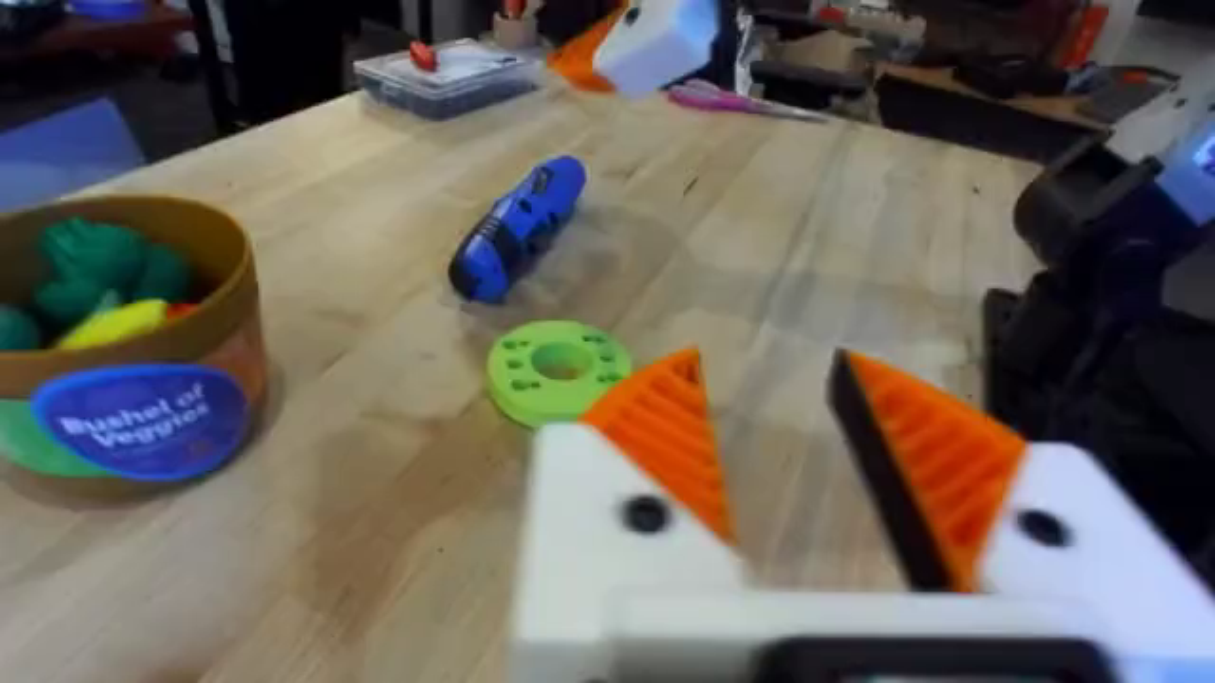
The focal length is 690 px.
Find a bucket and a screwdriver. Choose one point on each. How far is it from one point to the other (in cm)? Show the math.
Bucket: at (130, 351), depth ≈ 27.7 cm
Screwdriver: at (517, 226), depth ≈ 51.3 cm
Difference across the image ≈ 15.6 cm
Depth difference = 51.3 − 27.7 = 23.6 cm
Distance = √(difference across the image² + depth difference²) = √(15.6² + 23.6²) = 28.3 cm
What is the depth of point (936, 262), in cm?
61.8
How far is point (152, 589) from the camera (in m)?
0.294
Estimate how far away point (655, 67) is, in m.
0.355
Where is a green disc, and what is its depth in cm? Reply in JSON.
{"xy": [560, 367], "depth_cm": 43.5}
